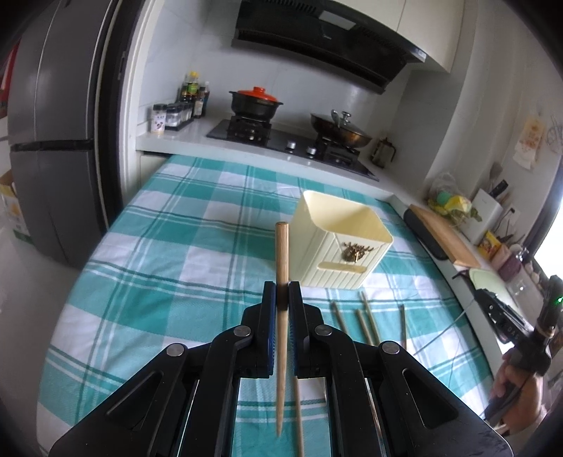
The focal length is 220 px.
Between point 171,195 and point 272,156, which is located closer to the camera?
point 171,195

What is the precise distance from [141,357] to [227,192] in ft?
1.464

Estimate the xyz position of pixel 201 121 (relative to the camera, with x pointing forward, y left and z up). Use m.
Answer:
(0.903, 0.378, 0.538)

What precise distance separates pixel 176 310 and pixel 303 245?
0.712ft

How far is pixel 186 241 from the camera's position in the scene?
377 millimetres

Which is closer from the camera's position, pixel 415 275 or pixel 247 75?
pixel 415 275

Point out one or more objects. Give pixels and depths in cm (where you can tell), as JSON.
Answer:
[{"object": "wooden chopstick", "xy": [282, 267]}, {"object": "fridge", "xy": [53, 141]}, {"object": "cream utensil holder", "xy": [343, 243], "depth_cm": 31.9}]

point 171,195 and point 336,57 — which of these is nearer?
point 171,195

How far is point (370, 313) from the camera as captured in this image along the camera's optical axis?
14.03 inches

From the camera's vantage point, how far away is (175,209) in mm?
442

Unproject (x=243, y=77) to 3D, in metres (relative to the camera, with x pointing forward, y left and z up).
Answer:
(0.964, 0.198, 0.854)

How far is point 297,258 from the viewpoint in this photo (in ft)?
1.174

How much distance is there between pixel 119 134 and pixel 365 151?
4.384 ft

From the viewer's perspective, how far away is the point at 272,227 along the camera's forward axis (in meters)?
0.488

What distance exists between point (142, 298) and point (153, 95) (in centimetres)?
75.7

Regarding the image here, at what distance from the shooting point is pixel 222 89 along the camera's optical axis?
0.987m

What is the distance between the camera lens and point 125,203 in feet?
2.183

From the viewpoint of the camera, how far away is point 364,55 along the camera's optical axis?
2.541 ft
